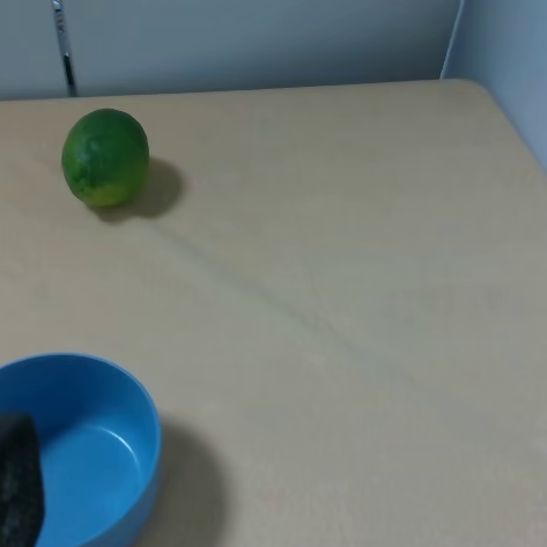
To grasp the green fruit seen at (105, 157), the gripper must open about 0.066 metres.
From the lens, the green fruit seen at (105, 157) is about 0.512 metres away.
